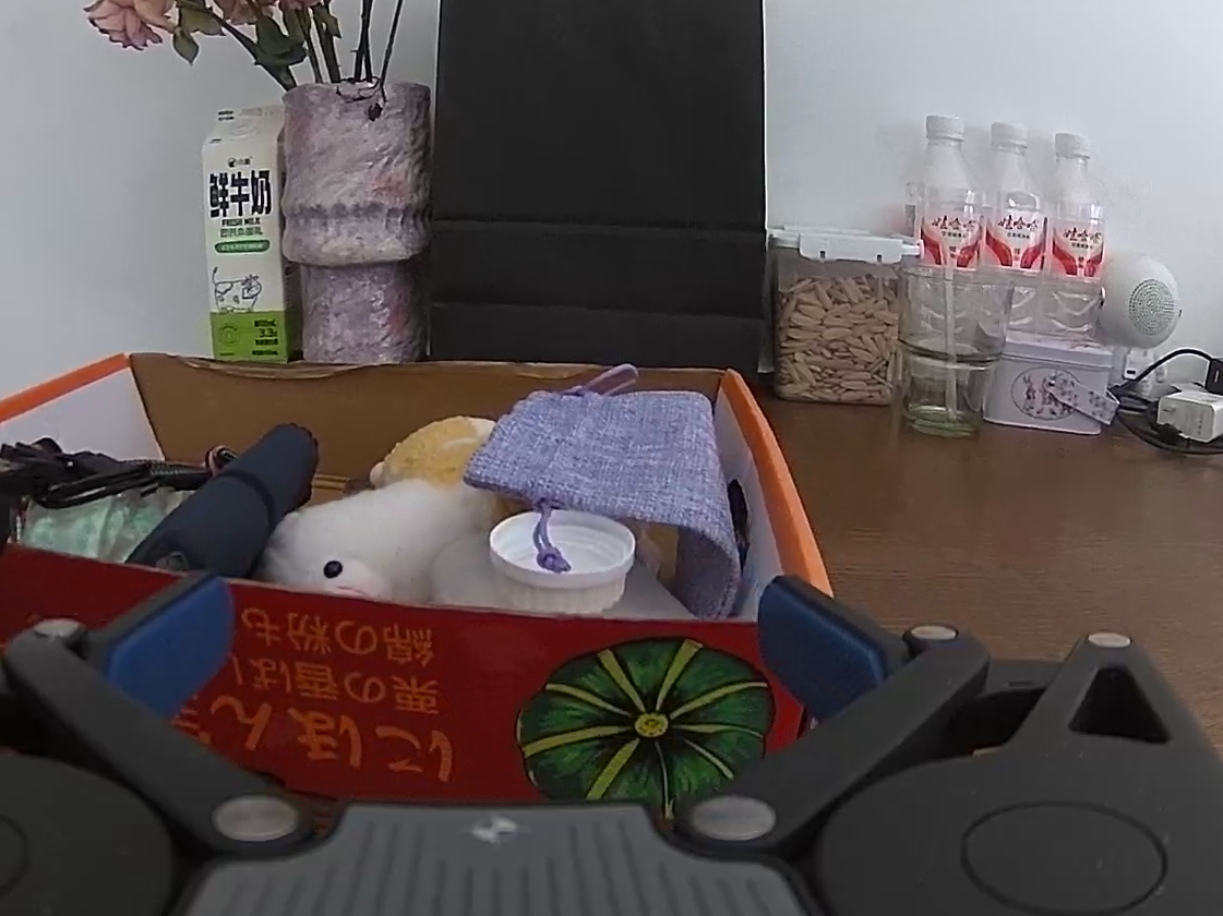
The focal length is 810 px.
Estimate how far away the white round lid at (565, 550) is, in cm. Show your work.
Real size ≈ 4.0 cm
Opposite edges: (490, 550), (634, 550)
Size in pixels = 634 − 490 = 144 px
Distance from the camera = focal length × real size ÷ size in pixels = 810 × 4.0 ÷ 144 = 22.5 cm
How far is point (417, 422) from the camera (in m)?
0.41
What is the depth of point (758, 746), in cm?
16.9
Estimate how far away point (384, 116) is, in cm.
60.9
